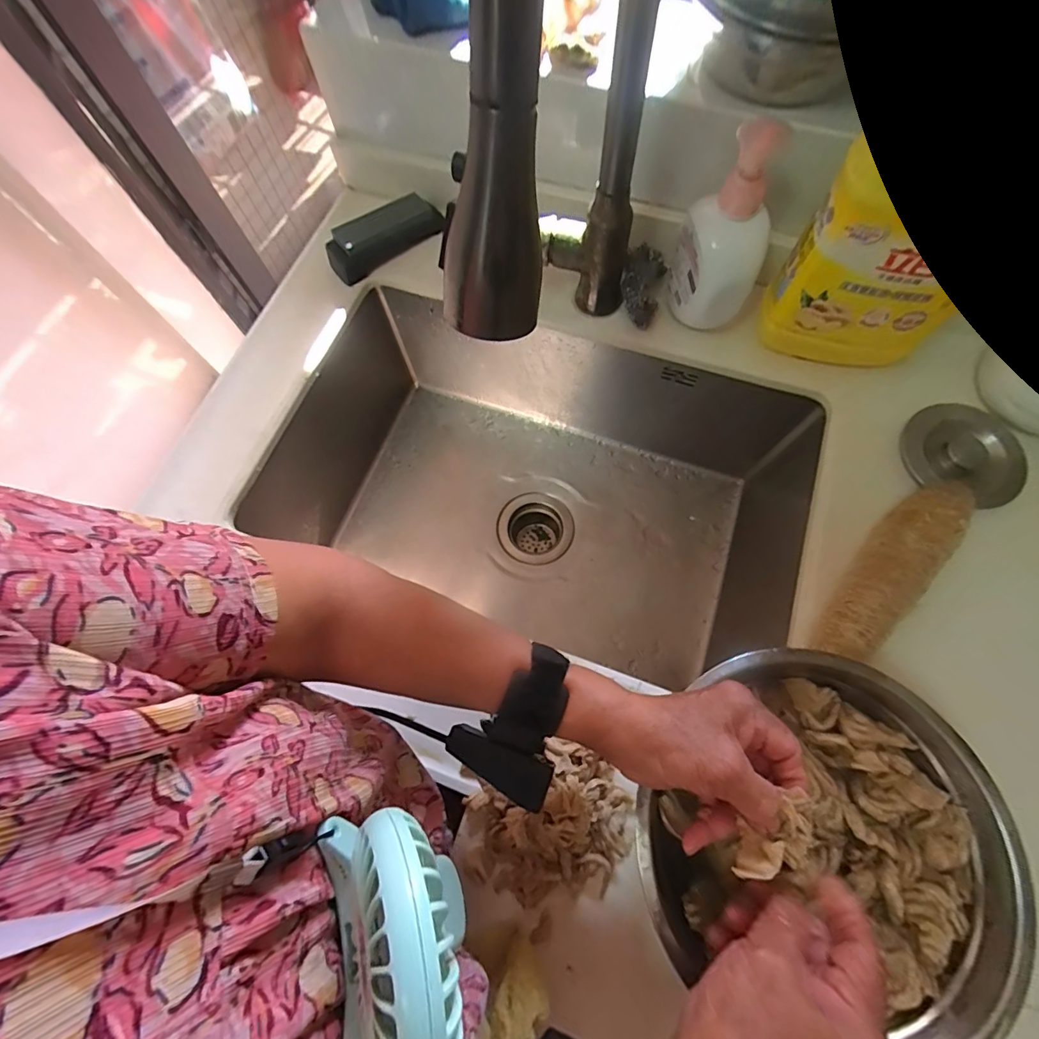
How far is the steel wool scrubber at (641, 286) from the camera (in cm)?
49.3
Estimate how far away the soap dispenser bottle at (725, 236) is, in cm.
41.7
